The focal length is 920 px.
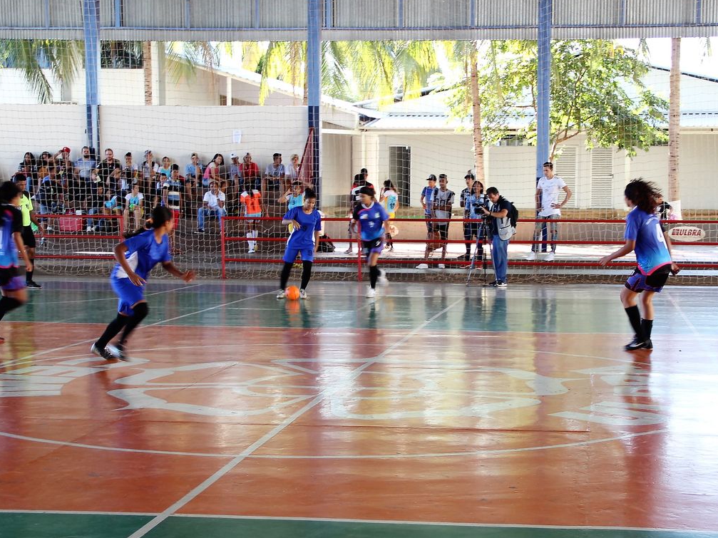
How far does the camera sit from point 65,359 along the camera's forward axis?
10.4 meters

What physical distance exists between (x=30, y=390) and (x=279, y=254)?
14.1 meters

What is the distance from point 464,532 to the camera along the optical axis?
4.93 metres

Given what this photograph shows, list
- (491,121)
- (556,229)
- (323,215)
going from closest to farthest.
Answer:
1. (556,229)
2. (323,215)
3. (491,121)

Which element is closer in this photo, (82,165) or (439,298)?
(439,298)

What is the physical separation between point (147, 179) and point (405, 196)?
40.6 ft

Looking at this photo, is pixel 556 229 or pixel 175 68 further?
pixel 175 68

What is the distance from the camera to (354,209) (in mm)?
16873

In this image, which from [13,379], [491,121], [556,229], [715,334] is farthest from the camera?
[491,121]

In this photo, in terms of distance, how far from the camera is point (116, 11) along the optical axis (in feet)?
79.3

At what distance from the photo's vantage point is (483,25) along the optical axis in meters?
23.4

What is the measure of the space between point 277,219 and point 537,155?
22.2ft

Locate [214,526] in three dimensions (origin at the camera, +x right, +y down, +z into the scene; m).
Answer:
(-0.79, 1.41, 5.02)

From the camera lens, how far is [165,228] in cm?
972

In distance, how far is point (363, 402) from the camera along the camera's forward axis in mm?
8129

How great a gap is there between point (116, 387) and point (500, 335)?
5.33m

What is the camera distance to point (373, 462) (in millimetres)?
6277

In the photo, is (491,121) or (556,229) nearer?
(556,229)

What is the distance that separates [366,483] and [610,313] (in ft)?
31.1

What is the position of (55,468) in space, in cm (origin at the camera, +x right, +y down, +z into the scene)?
(-204, 134, 616)

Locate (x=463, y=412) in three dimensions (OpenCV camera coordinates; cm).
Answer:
(89, 122, 775)

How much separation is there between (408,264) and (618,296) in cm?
555

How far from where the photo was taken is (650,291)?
10.8 meters
